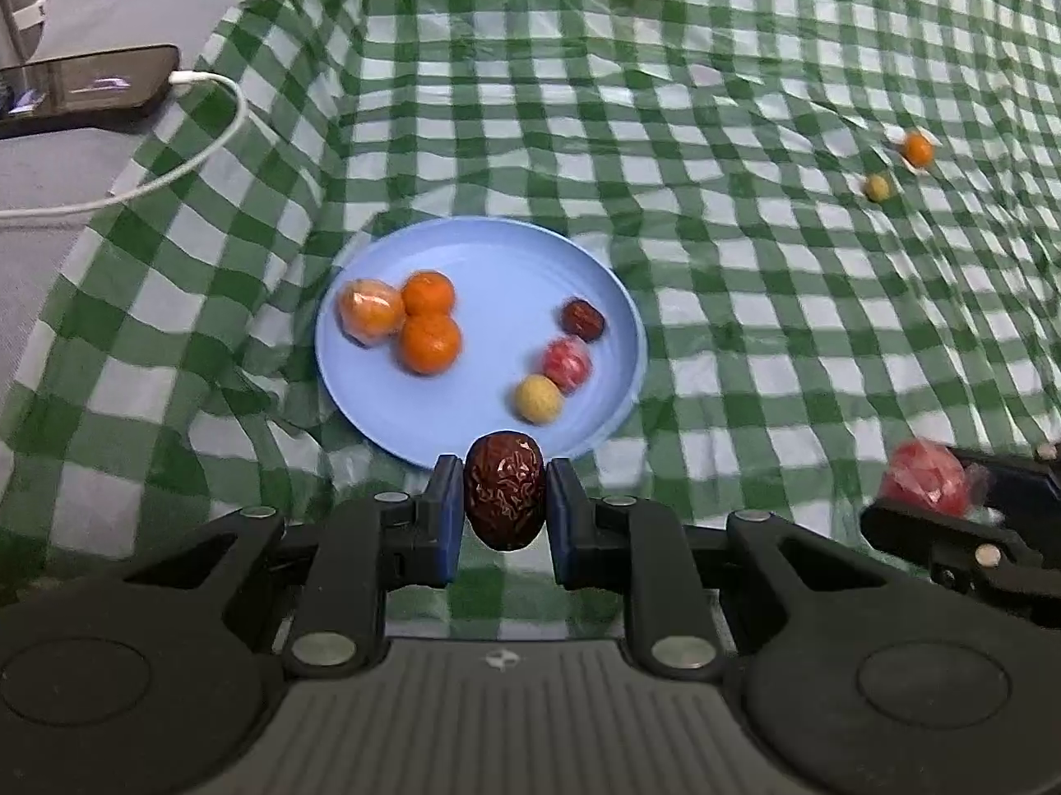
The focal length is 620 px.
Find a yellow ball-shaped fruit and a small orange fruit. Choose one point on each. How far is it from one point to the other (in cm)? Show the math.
Yellow ball-shaped fruit: pixel (536, 399), depth ≈ 34.9 cm
Small orange fruit: pixel (432, 339), depth ≈ 36.0 cm
Offset in the image plane ≈ 6.9 cm
Depth offset = 36.0 − 34.9 = 1.1 cm
Straight-line distance = √(offset in the image plane² + depth offset²) = √(6.9² + 1.1²) = 7.0 cm
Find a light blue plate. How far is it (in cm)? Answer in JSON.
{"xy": [514, 273], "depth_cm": 42.7}
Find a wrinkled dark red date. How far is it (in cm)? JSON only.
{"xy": [505, 462], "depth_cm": 13.7}
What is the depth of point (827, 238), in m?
0.492
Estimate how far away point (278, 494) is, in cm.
26.3
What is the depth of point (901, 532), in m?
0.143
